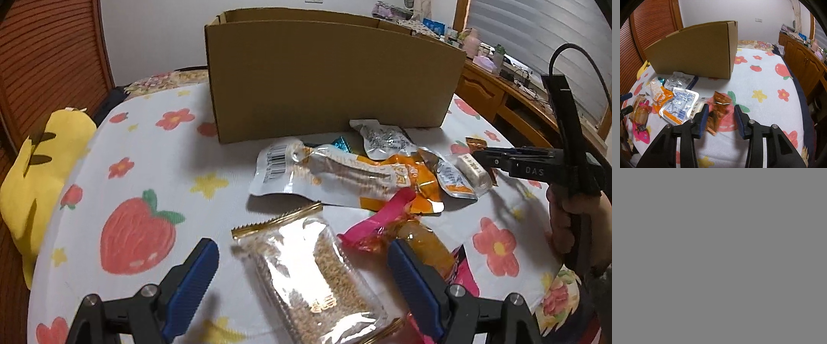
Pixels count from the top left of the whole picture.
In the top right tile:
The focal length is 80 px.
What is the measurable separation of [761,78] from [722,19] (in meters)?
1.964

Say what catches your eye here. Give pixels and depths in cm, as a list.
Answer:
- silver pouch (681, 103): 13.5 cm
- copper wrapper (719, 107): 11.8 cm

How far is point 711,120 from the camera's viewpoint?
115 millimetres

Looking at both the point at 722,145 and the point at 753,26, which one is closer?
the point at 722,145

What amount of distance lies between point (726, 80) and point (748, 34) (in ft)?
6.467

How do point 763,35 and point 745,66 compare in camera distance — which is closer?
point 745,66

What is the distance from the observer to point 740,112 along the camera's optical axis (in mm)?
96

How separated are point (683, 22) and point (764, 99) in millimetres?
2489

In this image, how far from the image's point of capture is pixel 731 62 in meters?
0.170

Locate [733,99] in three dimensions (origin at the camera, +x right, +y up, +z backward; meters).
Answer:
(0.024, -0.026, -0.148)

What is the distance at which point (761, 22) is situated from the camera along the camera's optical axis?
4.093 feet

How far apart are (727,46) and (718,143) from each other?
0.156 m

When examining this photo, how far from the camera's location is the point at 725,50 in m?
0.130

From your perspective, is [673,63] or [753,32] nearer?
[673,63]

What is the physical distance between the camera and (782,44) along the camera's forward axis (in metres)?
1.252

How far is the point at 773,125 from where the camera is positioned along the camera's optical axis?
63 millimetres

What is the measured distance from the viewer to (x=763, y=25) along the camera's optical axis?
1292mm

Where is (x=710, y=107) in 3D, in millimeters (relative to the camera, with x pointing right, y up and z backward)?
(-17, -34, -120)
